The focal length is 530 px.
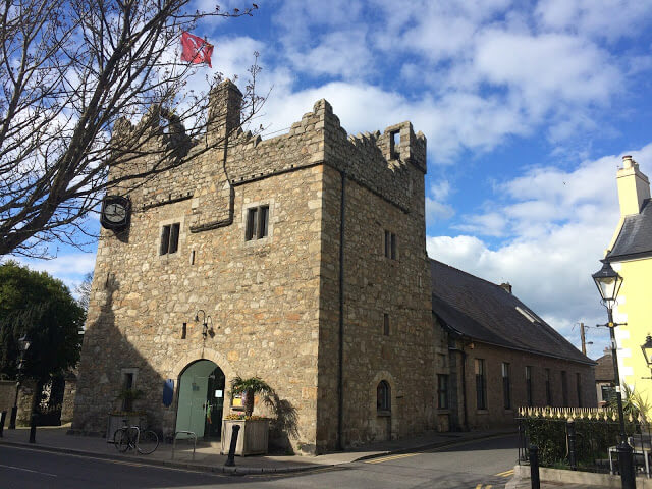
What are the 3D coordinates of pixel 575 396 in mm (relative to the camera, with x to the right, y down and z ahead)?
(14139, 8645, 30219)

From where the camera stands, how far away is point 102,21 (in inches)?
262

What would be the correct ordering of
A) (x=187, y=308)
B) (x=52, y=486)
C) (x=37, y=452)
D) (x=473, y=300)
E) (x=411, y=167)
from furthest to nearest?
(x=473, y=300)
(x=411, y=167)
(x=187, y=308)
(x=37, y=452)
(x=52, y=486)

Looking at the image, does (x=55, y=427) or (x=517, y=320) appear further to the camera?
(x=517, y=320)

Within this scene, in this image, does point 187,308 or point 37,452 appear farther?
point 187,308

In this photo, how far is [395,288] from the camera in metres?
17.7

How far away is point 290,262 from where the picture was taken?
14805 millimetres

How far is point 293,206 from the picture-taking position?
1523 cm

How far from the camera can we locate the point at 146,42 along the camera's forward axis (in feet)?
22.7

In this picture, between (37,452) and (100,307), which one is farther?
(100,307)

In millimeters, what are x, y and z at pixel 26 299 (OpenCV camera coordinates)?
(-15156, 2763, 26984)

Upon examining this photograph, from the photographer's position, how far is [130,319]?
1789cm

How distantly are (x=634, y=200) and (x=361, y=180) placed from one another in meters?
8.85

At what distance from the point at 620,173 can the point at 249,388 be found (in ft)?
45.0

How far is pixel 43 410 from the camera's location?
2398 cm

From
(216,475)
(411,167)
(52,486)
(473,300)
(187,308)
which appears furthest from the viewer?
(473,300)

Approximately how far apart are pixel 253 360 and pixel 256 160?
6.03 m

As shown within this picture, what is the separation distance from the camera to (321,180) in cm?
1489

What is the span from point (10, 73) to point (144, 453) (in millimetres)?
10047

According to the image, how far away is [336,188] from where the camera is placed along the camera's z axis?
50.8ft

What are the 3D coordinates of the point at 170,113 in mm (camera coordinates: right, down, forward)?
(-2234, -1883, 7656)

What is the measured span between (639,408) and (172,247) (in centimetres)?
1428

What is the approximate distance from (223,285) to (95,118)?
9523mm
